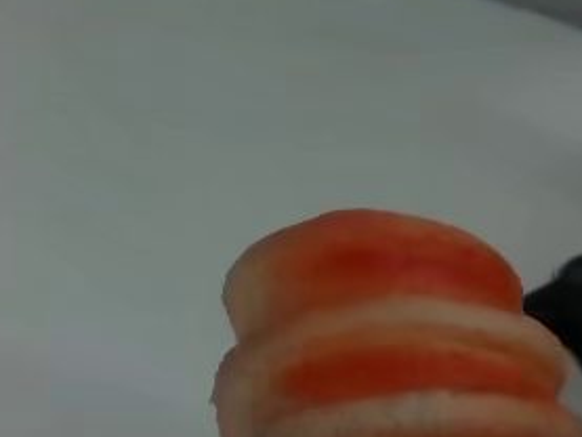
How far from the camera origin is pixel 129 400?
1.496 ft

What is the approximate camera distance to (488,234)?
583 millimetres

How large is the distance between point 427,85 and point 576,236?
0.122m

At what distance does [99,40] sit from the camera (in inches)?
25.04

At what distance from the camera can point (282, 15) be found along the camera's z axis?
694mm

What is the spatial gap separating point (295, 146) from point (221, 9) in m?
0.121

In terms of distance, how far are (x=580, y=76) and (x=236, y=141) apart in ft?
0.720

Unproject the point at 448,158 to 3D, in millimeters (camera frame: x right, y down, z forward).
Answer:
(75, -29, 623)

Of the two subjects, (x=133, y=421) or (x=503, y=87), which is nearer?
(x=133, y=421)

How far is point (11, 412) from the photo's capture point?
0.439m

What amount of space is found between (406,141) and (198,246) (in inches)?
5.59

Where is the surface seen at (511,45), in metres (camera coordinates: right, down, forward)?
(0.120, -0.095, 0.724)

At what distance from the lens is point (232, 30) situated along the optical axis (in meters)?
0.671

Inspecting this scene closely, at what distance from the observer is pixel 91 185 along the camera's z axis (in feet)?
1.791

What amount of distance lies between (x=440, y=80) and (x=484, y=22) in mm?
78

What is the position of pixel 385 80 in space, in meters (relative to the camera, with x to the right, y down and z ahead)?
(0.048, -0.070, 0.665)

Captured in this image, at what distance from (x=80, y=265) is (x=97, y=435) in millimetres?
89

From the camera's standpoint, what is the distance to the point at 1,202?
0.524 meters

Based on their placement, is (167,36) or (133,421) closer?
(133,421)

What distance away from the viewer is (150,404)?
0.457 metres
